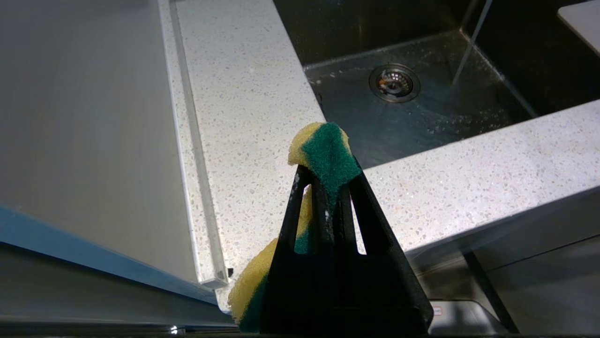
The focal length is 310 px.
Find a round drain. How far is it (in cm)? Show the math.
Location: (394, 83)
Edge pixels: (369, 83), (419, 83)
Apparent size = 419 - 369 = 50 px
Physical size ≈ 11.4 cm
Distance from the camera = focal length × physical size / apparent size = 310 × 11.4 / 50 = 70.7 cm
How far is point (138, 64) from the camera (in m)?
0.281
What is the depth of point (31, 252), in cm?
13.7
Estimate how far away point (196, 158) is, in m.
0.320
